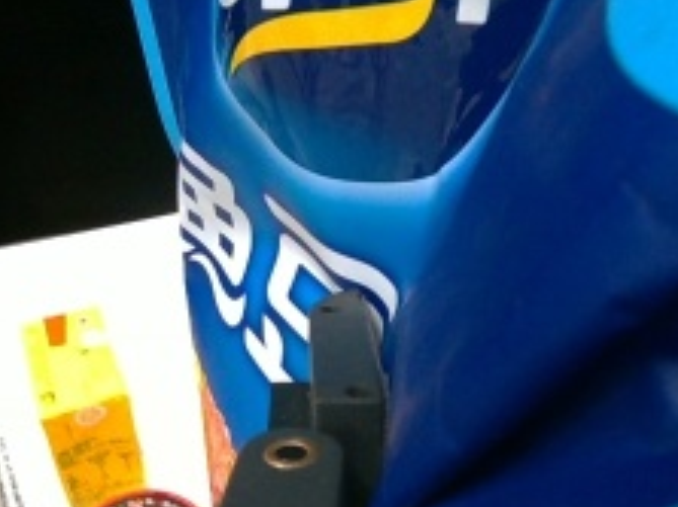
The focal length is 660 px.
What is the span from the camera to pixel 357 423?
0.084 metres

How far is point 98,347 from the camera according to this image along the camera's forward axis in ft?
1.039

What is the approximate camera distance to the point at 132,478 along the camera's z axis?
13.43 inches

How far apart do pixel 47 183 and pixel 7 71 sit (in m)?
0.240

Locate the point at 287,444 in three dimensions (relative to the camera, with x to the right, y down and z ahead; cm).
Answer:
(-0.6, 2.2, 7.5)

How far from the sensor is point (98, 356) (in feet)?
1.025

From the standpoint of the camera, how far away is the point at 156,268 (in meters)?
0.528

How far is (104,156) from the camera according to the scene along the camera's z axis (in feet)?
4.174

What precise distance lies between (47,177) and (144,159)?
19.3cm

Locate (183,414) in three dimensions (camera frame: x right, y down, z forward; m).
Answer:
(-0.100, 0.104, 0.418)

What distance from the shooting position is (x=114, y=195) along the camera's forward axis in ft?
4.404

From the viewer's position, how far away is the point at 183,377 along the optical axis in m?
0.434

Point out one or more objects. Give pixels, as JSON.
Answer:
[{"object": "blue snack bag", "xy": [618, 283]}]

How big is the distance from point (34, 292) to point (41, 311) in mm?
21
